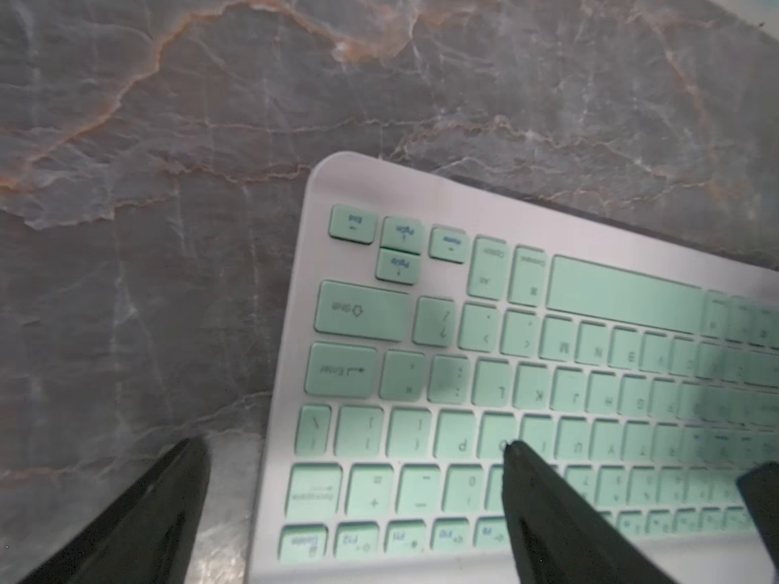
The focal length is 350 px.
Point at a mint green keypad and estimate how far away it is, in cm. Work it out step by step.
Position in the image: (479, 317)
Endpoints: (476, 350), (482, 305)
Size in the image = √((482 - 476)² + (350 - 305)²) = 45 px
True size ≈ 1.5 cm
Depth = focal length × true size / size in the image = 350 × 1.5 / 45 = 11.7 cm
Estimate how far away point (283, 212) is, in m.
0.101
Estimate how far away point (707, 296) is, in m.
0.157
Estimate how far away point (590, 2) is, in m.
0.133
